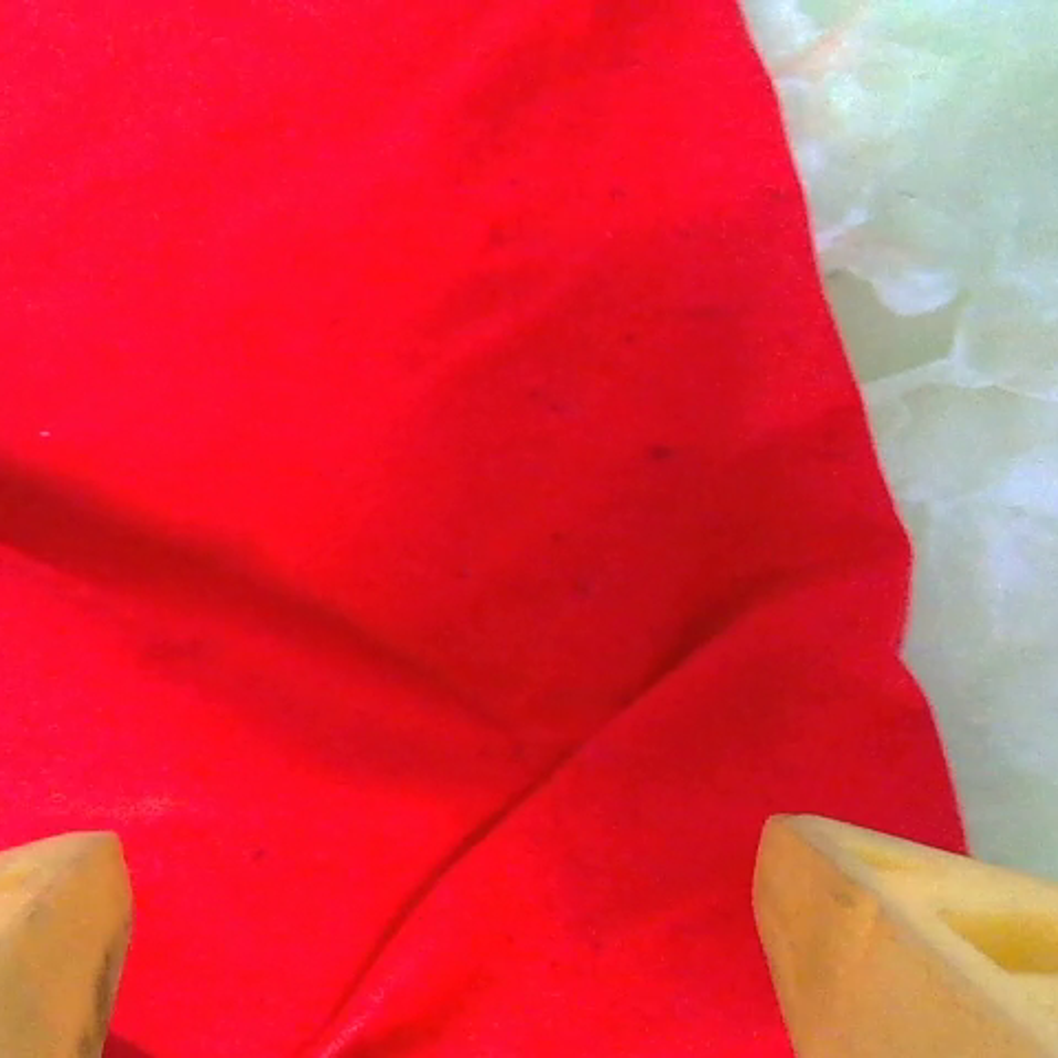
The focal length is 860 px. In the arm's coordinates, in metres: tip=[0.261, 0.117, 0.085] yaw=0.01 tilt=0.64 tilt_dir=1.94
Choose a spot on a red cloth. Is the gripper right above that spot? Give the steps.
Red cloth: pixel (294, 452)
Spot straight below the gripper: (538, 778)
Error right in the picture ≈ -0.047 m
Error up in the picture ≈ 0.066 m
Picture right, in the arm's axes = (cos(yaw), sin(yaw)) = (cos(0.01), sin(0.01)) = (1.000, 0.010)
Picture up, in the arm's axes = (-sin(yaw), cos(yaw)) = (-0.010, 1.000)
Move = error right · picture right + error up · picture up = -0.047 · (1.000, 0.010) + 0.066 · (-0.010, 1.000) = (-0.048, 0.066) m
Target = tip + move = (0.261, 0.117) + (-0.048, 0.066) = (0.213, 0.183) m
Length of the move = √((-0.048)² + 0.066²) = 0.082 m
Lined up (within 0.02 m)? 0.082 ≥ 0.02, so no
